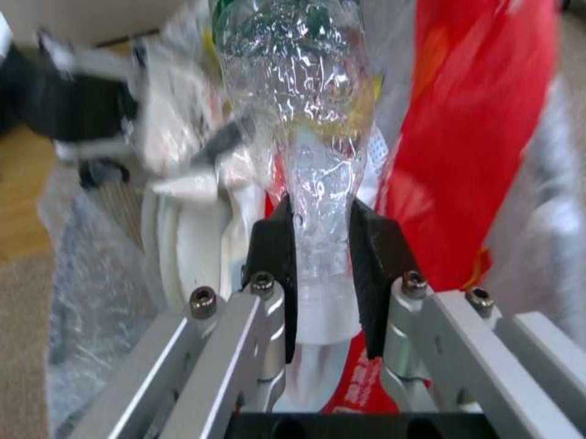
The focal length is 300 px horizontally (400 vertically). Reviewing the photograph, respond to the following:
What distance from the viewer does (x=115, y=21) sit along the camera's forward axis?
831 millimetres

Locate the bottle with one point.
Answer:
[293,91]

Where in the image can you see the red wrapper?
(476,153)
